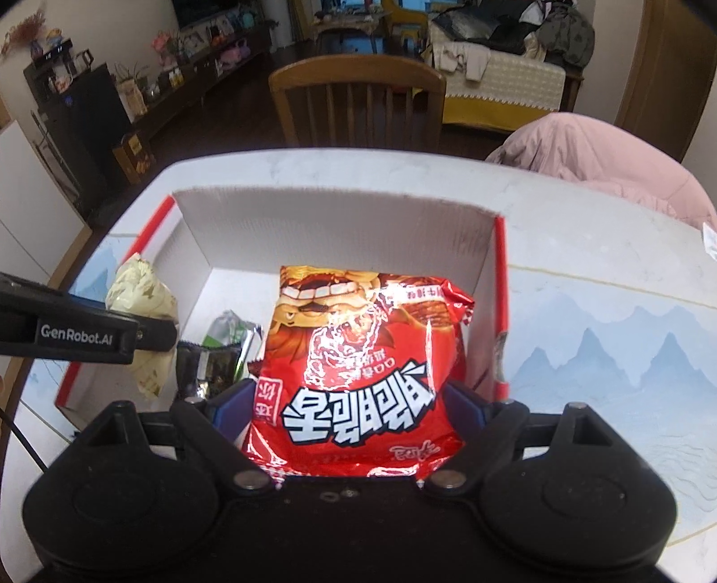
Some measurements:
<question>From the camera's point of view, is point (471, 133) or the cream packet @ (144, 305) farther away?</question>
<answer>point (471, 133)</answer>
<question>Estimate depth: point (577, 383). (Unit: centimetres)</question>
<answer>24.3</answer>
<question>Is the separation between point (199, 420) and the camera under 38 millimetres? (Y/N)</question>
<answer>N.</answer>
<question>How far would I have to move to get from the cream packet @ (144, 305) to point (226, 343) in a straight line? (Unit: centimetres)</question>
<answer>11.4</answer>
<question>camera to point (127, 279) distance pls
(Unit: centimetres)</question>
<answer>16.1</answer>
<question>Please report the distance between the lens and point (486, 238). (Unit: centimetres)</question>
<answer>22.9</answer>
